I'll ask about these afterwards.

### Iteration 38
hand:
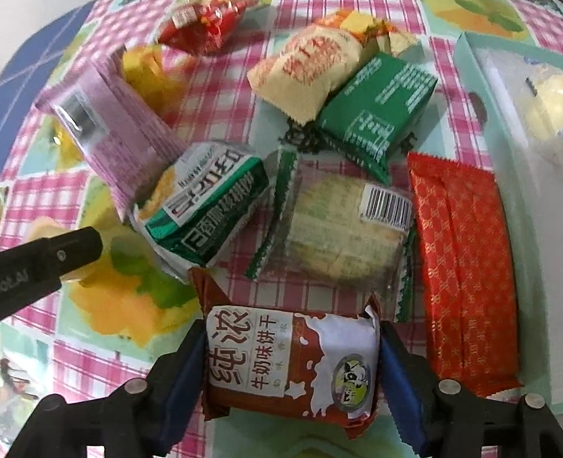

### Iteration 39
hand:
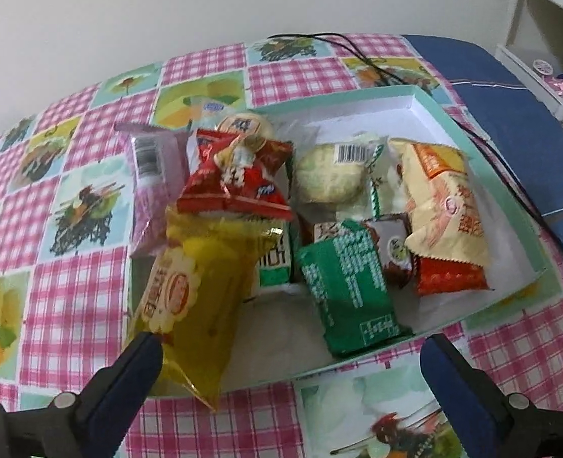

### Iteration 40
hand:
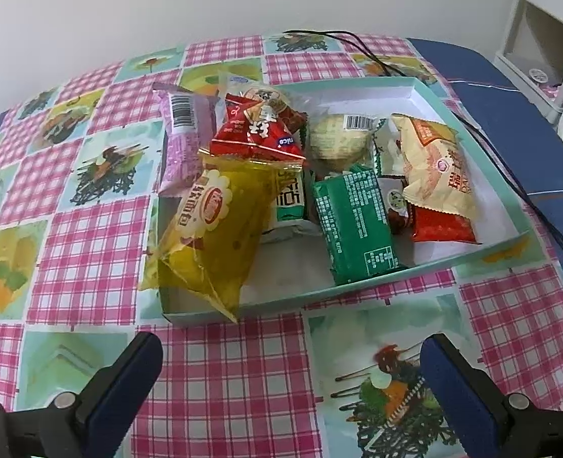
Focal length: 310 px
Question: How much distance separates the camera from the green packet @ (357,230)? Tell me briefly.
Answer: The green packet @ (357,230) sits about 19.5 centimeters away.

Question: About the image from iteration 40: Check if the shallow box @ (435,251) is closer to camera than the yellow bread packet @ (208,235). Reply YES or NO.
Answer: NO

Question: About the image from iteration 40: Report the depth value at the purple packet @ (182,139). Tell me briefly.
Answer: Roughly 22.7 centimeters from the viewpoint.

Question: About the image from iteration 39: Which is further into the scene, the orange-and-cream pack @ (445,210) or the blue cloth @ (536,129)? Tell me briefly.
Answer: The more distant is the blue cloth.

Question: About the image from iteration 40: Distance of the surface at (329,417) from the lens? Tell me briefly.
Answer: Maybe 16.5 centimeters.

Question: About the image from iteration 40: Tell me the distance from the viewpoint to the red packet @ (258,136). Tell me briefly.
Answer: Looks like 22.5 centimeters.

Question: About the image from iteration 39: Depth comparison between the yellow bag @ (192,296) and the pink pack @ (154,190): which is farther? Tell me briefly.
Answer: The pink pack.

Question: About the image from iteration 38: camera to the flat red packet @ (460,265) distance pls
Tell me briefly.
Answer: Looks like 12.4 centimeters.

